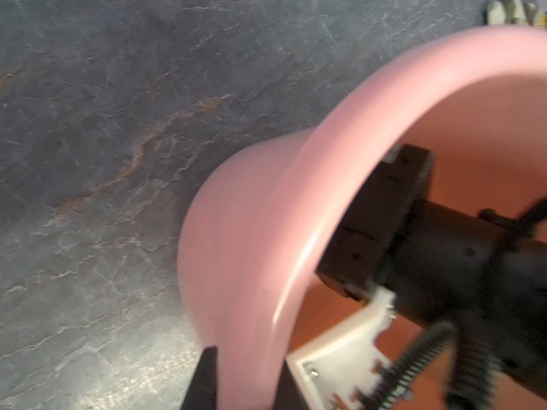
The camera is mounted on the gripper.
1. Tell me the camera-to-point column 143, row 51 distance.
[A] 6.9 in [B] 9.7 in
B
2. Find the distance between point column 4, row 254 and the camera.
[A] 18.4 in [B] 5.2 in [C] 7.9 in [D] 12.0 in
C
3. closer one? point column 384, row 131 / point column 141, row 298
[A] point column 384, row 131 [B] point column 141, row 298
A
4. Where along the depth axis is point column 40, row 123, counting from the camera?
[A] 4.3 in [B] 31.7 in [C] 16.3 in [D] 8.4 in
D
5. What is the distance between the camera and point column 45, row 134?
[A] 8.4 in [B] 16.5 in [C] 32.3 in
A
